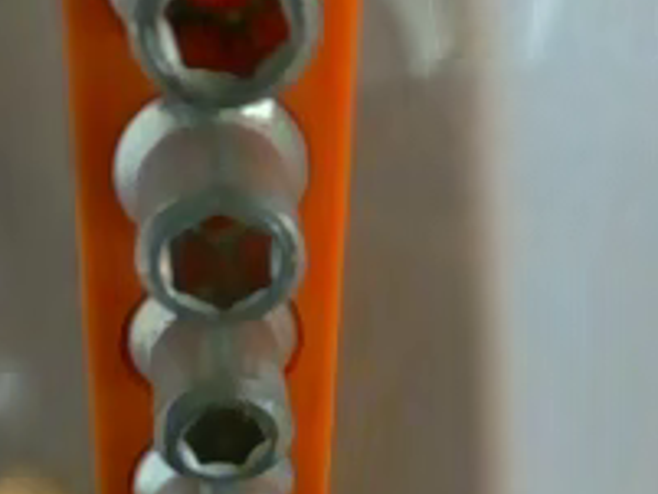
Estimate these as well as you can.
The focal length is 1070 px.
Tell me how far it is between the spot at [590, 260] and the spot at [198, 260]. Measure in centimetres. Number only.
11.5

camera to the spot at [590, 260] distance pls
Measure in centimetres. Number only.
16.9

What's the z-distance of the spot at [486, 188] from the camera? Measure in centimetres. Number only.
16.9

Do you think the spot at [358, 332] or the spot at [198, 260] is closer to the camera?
spot at [198, 260]

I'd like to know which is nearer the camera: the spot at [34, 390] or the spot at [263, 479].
spot at [263, 479]

